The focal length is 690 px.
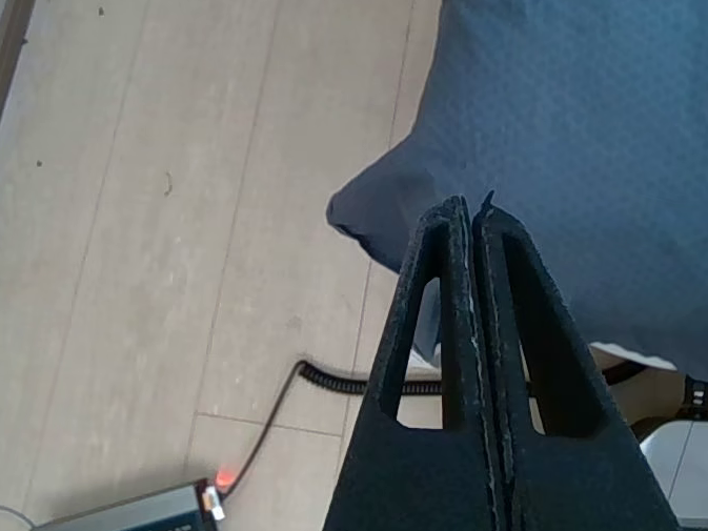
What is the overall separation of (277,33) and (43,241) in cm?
50.0

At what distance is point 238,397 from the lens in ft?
3.209

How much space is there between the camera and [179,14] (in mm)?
1164

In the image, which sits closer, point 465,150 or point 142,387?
point 465,150

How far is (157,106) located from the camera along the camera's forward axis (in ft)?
3.710

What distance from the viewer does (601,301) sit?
42.3 cm

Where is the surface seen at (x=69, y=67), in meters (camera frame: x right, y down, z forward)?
(-0.481, -0.337, 1.186)

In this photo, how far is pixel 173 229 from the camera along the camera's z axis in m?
1.071

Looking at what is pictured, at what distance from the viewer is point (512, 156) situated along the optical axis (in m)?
0.383

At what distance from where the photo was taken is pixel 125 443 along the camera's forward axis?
39.30 inches

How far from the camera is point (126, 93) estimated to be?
1150 millimetres

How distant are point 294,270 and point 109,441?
1.166 feet

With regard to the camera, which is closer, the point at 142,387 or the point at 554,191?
the point at 554,191

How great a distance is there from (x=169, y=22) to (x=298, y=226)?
0.441 meters

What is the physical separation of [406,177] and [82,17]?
97.8cm

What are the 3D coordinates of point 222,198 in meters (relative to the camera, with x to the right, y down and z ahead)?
(-0.201, -0.104, 1.066)

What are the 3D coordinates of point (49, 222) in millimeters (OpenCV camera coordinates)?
(-483, -69, 1123)

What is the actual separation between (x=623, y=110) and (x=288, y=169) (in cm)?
74.6

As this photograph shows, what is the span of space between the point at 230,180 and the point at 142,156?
0.526 feet

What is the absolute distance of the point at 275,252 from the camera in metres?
1.026

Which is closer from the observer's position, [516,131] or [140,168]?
[516,131]
